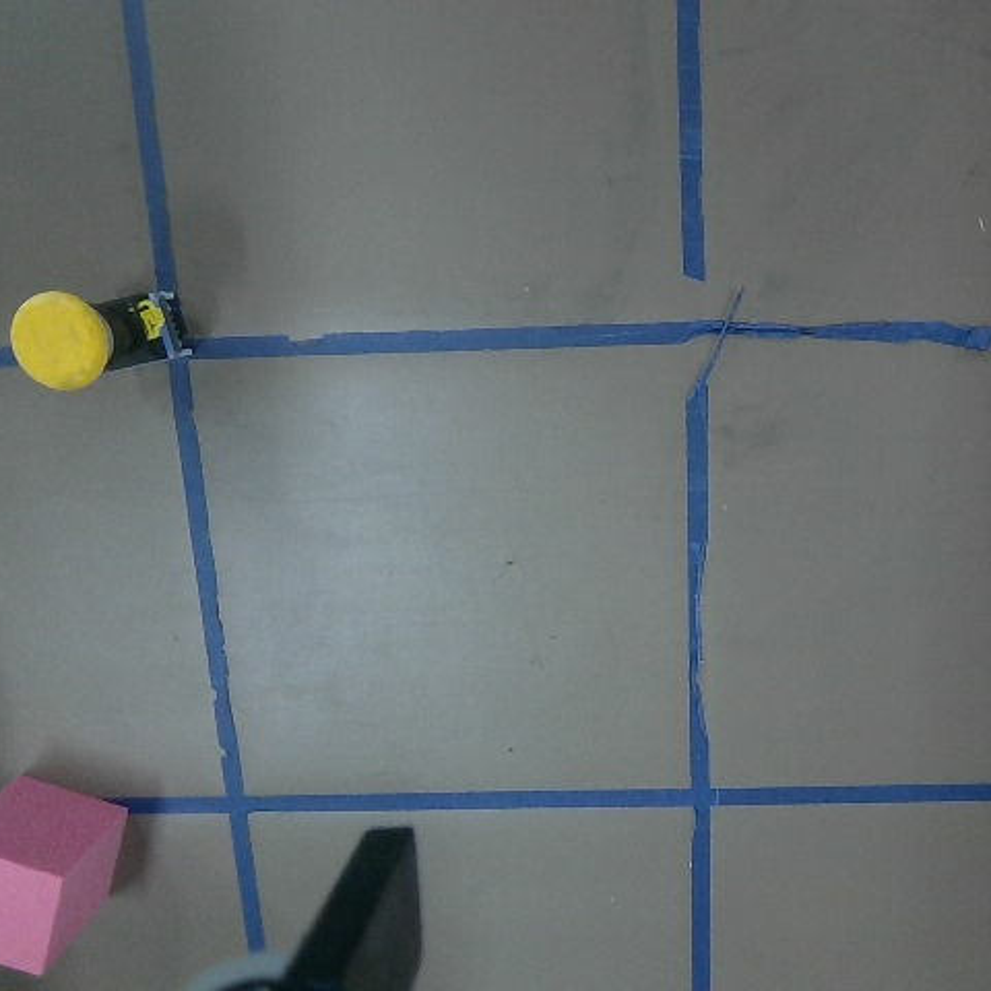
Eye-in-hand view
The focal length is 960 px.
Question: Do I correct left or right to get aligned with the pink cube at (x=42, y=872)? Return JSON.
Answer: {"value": "left"}

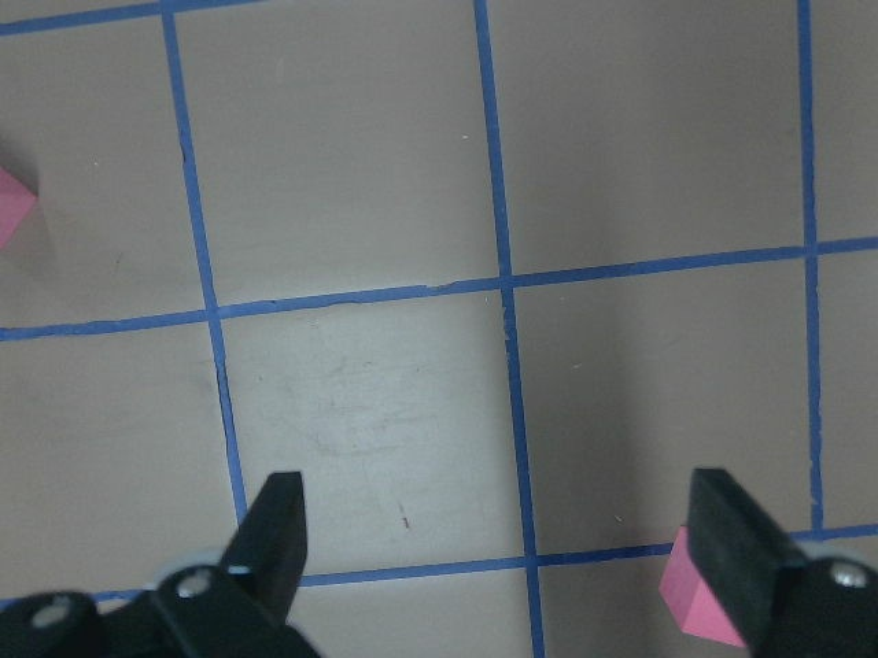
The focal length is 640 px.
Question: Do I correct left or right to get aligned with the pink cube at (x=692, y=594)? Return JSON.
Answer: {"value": "right"}

